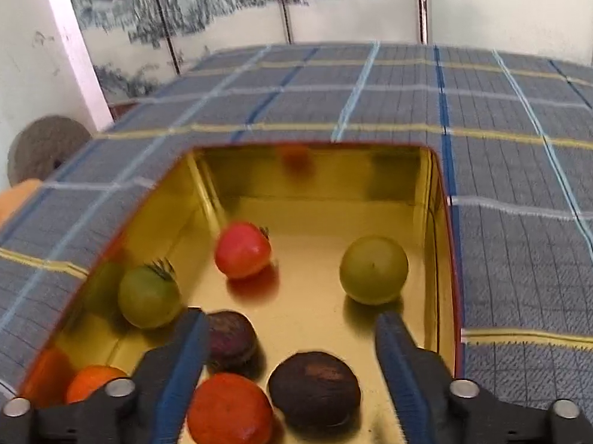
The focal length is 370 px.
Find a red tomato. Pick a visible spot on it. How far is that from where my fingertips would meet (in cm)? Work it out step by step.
Where the fingertips would meet: pixel (288, 315), depth ≈ 13.1 cm
Red tomato: pixel (243, 250), depth ≈ 20.8 cm
Forward = object depth − fingertip depth = 20.8 − 13.1 = 7.7 cm
Right of the fingertips ≈ -2.6 cm
Down from the fingertips ≈ -1.7 cm
Straight-line distance = √(forward² + right² + down²) = √(7.7² + (-2.6)² + (-1.7)²) = 8.3 cm
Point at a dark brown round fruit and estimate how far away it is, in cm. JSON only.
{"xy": [313, 388], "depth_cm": 13.5}
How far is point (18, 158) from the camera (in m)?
1.178
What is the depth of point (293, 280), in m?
0.217
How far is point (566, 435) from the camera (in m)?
0.050
